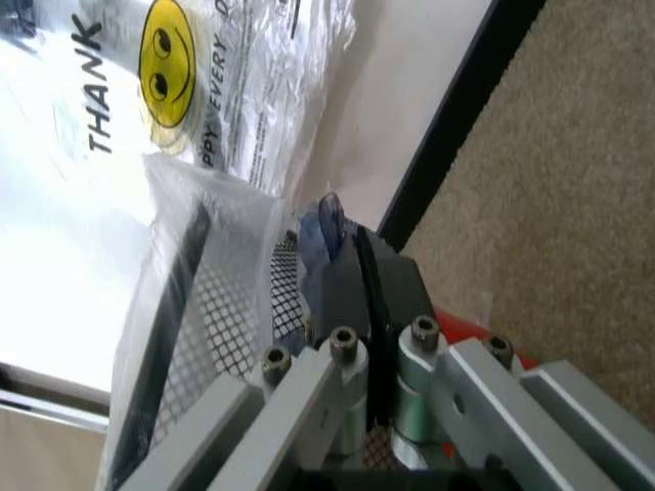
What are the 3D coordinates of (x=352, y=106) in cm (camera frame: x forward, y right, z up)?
(42.6, 3.6, 13.5)

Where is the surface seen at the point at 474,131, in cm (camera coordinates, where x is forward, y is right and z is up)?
(41.8, 19.0, 11.0)

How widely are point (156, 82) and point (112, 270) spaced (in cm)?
37.2

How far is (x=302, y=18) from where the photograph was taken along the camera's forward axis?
0.323 meters

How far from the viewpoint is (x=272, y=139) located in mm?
387

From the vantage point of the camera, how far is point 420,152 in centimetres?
45.1

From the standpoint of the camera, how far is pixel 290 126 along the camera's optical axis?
14.66 inches

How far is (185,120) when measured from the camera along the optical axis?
394mm

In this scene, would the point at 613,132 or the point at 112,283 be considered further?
the point at 112,283

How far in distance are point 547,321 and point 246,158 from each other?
33.8 centimetres

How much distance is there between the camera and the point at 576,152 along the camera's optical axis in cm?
27.6

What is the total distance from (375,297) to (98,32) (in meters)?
0.403

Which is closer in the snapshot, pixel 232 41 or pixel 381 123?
pixel 232 41

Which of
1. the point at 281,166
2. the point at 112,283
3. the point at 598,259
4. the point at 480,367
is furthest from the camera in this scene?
the point at 112,283

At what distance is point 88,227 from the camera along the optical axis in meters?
0.571

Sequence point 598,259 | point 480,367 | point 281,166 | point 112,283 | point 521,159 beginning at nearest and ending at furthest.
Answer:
point 480,367 → point 598,259 → point 521,159 → point 281,166 → point 112,283

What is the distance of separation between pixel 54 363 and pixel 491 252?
1.025 metres

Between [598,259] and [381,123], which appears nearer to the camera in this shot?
[598,259]

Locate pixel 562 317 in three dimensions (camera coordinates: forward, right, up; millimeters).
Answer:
(257, 187, -41)

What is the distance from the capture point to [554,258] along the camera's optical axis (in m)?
0.275

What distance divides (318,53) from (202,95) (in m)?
0.144

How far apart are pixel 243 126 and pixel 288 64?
0.082 metres

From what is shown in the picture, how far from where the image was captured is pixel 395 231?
52.4 centimetres
